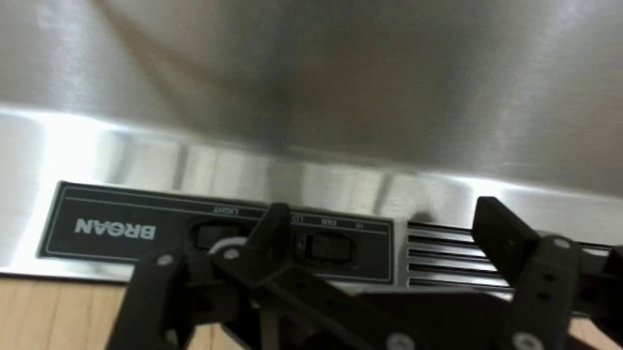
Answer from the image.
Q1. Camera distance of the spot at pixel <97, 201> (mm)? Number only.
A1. 146

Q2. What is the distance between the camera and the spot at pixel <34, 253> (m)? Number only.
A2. 0.137

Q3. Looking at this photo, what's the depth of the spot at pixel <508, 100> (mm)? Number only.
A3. 144

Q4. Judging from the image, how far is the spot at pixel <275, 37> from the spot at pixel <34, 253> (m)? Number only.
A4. 0.123

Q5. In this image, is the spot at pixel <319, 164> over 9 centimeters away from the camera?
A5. Yep

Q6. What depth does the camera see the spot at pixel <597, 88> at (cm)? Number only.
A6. 13.9

